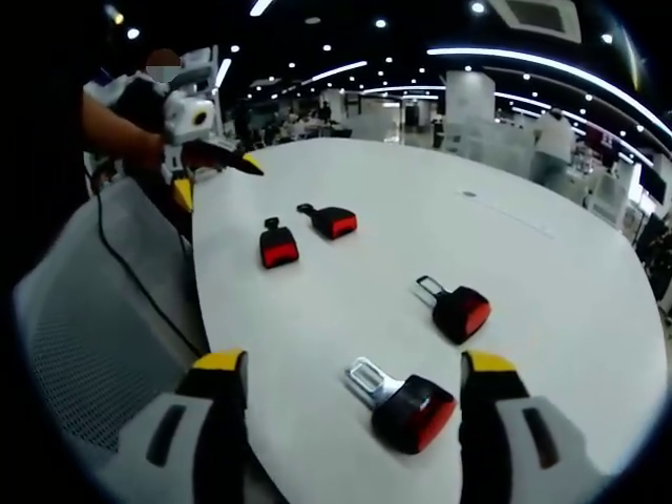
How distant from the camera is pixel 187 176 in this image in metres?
0.232

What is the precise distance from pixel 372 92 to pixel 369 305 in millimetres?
6493

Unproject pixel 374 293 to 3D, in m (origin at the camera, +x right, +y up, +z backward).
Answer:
(0.035, -0.040, -0.244)

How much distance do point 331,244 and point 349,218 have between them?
4.7 centimetres

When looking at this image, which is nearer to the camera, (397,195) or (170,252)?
(170,252)

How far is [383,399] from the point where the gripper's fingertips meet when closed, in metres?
0.055

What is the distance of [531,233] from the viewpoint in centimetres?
34.5

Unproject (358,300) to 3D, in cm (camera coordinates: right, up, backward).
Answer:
(1.7, -4.7, -23.6)

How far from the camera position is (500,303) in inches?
8.36

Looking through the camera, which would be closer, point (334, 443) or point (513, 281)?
point (334, 443)

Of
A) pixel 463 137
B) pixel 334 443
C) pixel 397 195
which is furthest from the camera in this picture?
pixel 463 137

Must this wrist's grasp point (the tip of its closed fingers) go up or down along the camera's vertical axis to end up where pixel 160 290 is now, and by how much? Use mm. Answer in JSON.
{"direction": "up", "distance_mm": 22}

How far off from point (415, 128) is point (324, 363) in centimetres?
610.5

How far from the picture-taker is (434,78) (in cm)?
387.8

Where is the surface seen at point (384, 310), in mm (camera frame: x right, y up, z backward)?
(43, -55, -223)

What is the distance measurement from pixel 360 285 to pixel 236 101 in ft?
22.465

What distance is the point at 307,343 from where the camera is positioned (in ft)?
0.634

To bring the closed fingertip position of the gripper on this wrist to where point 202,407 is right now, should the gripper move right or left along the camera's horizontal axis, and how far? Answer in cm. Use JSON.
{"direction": "left", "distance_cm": 5.6}

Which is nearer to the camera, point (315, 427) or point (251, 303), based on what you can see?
point (315, 427)

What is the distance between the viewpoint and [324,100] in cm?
477.9

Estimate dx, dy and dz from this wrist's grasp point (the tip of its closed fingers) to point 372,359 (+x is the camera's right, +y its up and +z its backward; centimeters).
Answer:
(2.1, -2.7, -5.3)

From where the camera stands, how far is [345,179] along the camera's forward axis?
60.7cm

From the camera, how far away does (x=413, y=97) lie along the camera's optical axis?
4509 mm

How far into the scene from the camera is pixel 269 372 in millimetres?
168

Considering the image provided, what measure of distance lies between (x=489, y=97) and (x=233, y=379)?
5369 millimetres

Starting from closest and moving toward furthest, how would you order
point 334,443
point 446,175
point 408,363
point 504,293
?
point 334,443 → point 408,363 → point 504,293 → point 446,175

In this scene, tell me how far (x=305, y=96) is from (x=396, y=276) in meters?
6.507
